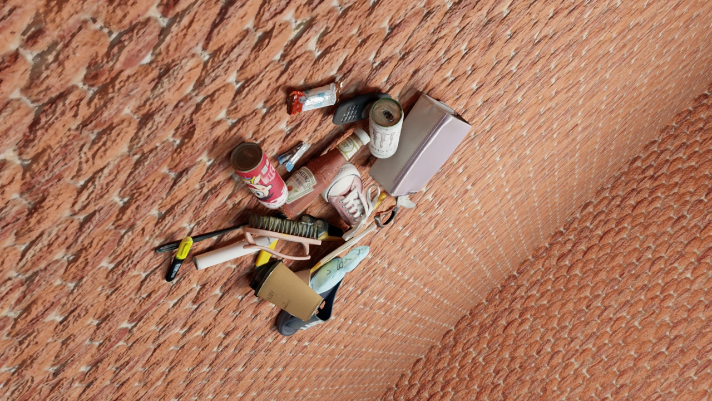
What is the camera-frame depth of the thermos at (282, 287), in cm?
107.2
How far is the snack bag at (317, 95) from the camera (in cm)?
79.8
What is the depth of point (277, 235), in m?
0.90
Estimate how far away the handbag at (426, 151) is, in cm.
104.9
